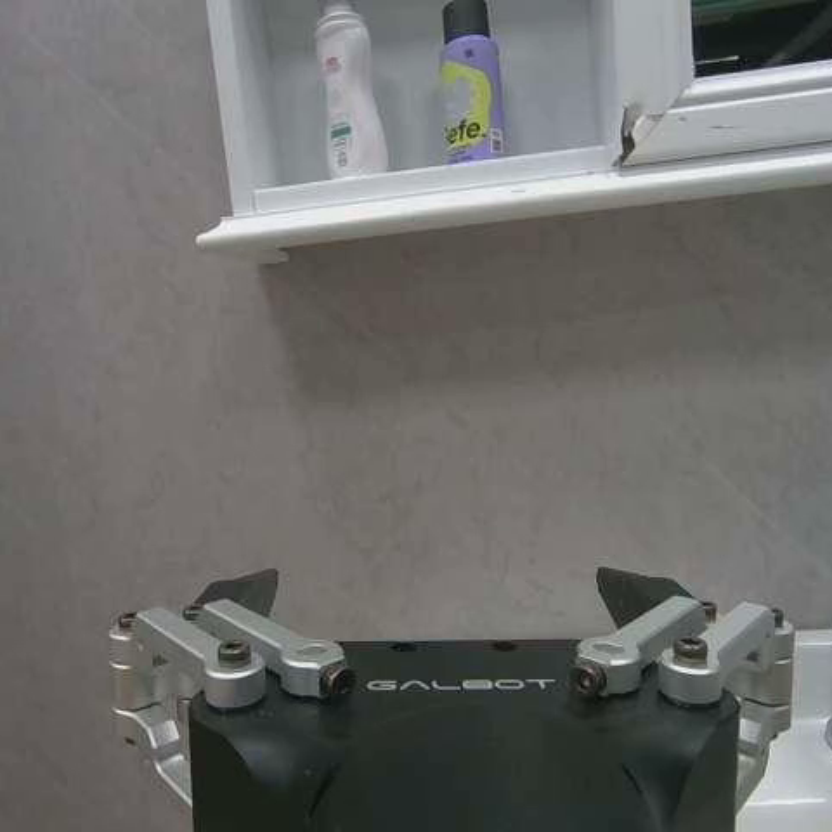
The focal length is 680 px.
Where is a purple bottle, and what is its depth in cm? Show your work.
Position in the image: (467, 82)
Edge pixels: (443, 82), (500, 79)
Size in the image = sqrt((500 - 443)^2 + (82 - 79)^2) = 57 px
Physical size ≈ 4.2 cm
Depth = focal length * physical size / size in the image = 680 * 4.2 / 57 = 50.1 cm
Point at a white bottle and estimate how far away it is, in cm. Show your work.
Position in the image: (344, 92)
Edge pixels: (325, 90), (373, 85)
Size in the image = sqrt((373 - 325)^2 + (90 - 85)^2) = 48 px
Physical size ≈ 3.6 cm
Depth = focal length * physical size / size in the image = 680 * 3.6 / 48 = 51.0 cm
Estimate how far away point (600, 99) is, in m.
0.519
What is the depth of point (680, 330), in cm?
56.7
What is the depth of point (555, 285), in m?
0.573
